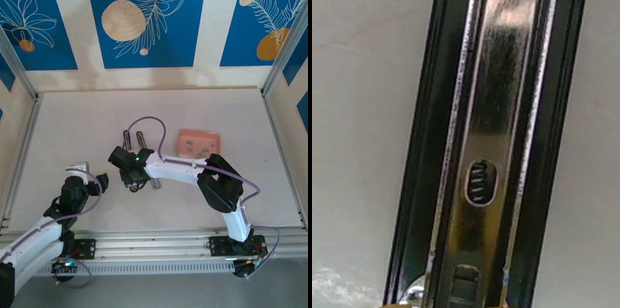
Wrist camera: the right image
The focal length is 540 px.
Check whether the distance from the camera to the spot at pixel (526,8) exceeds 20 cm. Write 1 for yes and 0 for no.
0
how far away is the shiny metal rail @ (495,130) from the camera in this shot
10.2 cm
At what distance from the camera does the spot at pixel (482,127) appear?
10.2 cm
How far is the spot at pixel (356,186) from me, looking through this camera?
13.6 cm
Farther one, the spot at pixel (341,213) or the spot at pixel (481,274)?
the spot at pixel (341,213)
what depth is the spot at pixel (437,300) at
10.5 cm
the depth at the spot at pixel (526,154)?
10.3 cm
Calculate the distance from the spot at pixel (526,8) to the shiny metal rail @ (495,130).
2.3 cm
